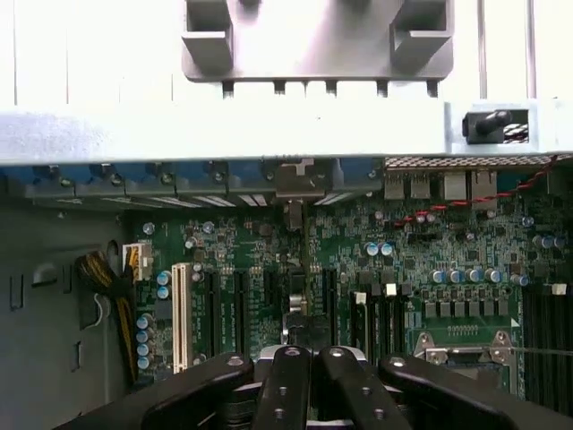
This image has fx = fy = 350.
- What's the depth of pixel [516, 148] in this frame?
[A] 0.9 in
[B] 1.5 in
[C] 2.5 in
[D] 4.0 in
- D
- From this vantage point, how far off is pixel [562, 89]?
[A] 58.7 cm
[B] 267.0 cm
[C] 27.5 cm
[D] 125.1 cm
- C
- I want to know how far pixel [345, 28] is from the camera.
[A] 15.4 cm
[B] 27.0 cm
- B
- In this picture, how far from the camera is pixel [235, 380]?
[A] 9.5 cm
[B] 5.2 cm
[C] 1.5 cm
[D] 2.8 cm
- A
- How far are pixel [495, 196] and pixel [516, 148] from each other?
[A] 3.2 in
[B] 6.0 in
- B
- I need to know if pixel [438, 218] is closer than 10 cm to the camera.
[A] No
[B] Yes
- A
